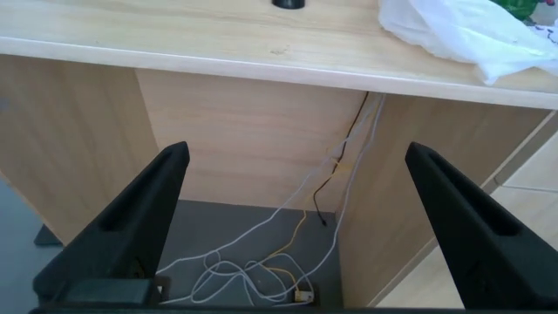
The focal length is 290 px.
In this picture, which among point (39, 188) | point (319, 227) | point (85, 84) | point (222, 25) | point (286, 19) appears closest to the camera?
point (222, 25)

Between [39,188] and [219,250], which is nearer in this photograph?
[39,188]

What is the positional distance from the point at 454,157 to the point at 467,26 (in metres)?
0.320

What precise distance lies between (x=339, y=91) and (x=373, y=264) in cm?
54.1

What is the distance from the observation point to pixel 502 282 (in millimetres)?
77

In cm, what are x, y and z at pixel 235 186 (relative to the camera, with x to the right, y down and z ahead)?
(-19.1, 10.4, 126.4)

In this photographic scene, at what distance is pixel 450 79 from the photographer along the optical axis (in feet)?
1.009

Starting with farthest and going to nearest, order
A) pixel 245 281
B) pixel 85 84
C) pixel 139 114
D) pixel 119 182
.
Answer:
pixel 245 281
pixel 139 114
pixel 119 182
pixel 85 84

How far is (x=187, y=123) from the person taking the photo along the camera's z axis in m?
1.022

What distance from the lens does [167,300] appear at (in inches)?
42.21

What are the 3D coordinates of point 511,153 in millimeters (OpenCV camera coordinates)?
(335, -14, 416)

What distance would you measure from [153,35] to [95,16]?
92mm

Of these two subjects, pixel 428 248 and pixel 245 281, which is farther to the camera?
pixel 245 281

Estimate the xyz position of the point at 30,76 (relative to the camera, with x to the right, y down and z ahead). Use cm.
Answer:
(-45.8, -15.9, 52.6)

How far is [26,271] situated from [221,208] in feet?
2.464

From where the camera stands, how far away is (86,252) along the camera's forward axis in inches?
2.92

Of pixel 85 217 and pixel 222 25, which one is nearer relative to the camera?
pixel 222 25

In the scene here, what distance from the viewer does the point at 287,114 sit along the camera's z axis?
3.203 feet

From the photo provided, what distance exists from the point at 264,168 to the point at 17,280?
3.242ft

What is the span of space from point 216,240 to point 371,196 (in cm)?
68.3

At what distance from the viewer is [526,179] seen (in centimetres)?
40.9

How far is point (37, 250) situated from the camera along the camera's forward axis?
1.115m

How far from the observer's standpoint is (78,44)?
0.948 ft
